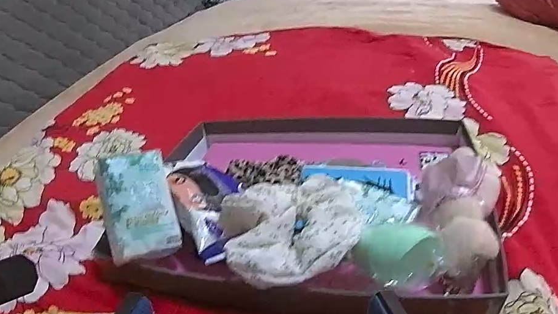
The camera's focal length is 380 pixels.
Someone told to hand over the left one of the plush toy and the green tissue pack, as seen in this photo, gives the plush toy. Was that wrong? yes
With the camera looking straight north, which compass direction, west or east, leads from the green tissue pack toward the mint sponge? east
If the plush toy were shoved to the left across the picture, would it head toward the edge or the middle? the middle
